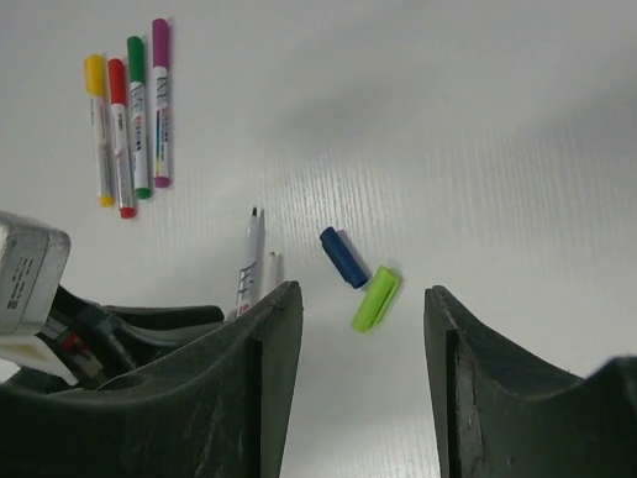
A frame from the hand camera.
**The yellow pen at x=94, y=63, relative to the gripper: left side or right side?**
left

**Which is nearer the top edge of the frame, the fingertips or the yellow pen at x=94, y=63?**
the yellow pen at x=94, y=63

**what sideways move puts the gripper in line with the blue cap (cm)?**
left 2.6 cm

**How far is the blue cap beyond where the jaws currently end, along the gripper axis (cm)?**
10.3 cm

